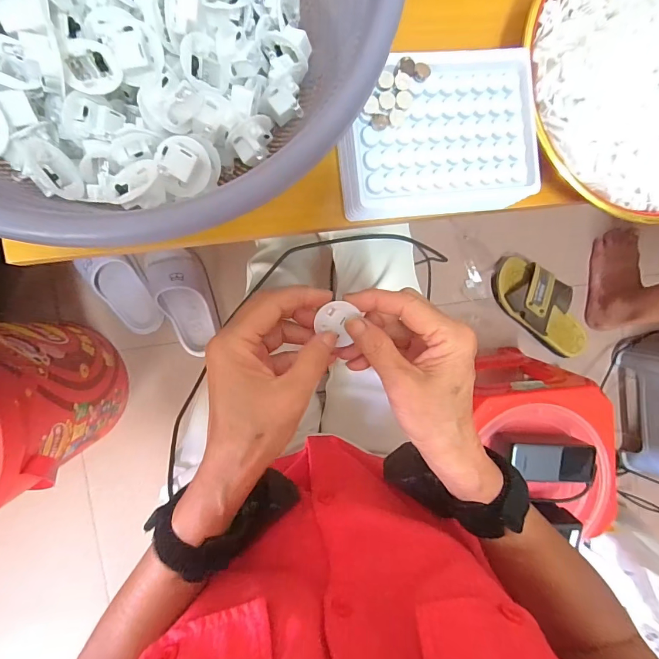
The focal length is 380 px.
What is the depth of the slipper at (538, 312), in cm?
80.5
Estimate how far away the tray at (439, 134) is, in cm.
26.7
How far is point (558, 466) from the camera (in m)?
0.53
